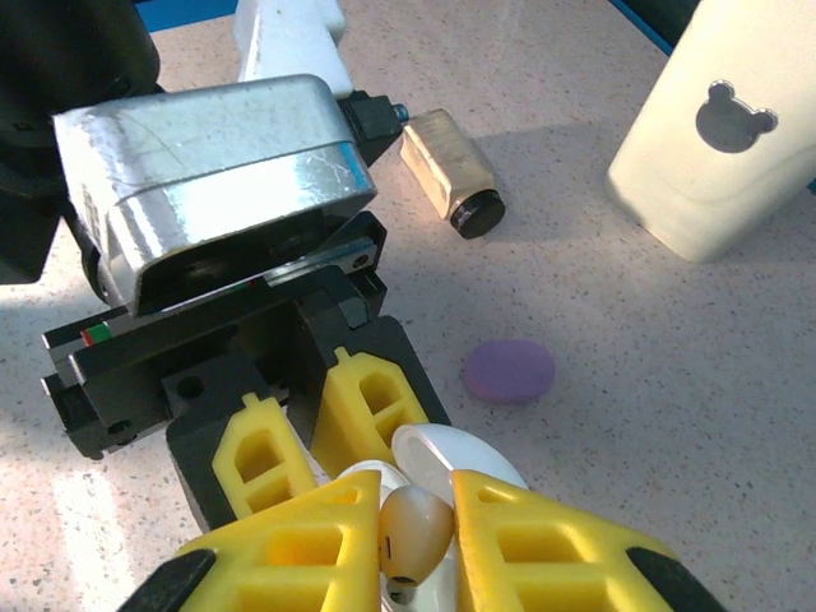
Pulling a blind down over this picture from the top, which disappears first: the small gold bottle at (x=449, y=172) or the open lid?
the small gold bottle
Rebuilding this photo as paper cutout layers, should the open lid be placed behind the small gold bottle at (x=449, y=172)?
no
If a horizontal line swept up the image from its bottom edge, which would it touch first, the open lid or the small gold bottle at (x=449, y=172)?
the open lid
